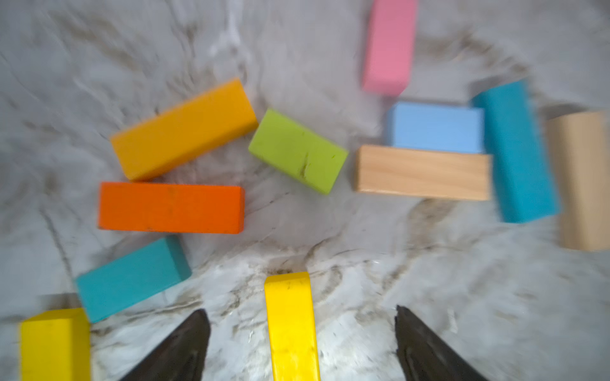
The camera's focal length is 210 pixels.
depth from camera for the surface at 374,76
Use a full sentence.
The camera sees the surface at 374,76 at a depth of 5.5in.
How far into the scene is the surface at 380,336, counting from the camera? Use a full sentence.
From the viewpoint of this photo, the surface at 380,336 is 5.9in away.
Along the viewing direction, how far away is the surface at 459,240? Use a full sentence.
Along the camera's viewing axis, the surface at 459,240 is 6.0in out.
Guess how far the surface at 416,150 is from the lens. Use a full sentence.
The camera's distance to the surface at 416,150 comes out to 5.5in.
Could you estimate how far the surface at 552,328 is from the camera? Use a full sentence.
The surface at 552,328 lies at roughly 6.0in from the camera.
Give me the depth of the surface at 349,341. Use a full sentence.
From the lens, the surface at 349,341 is about 5.8in away.
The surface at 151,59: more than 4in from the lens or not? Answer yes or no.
Yes
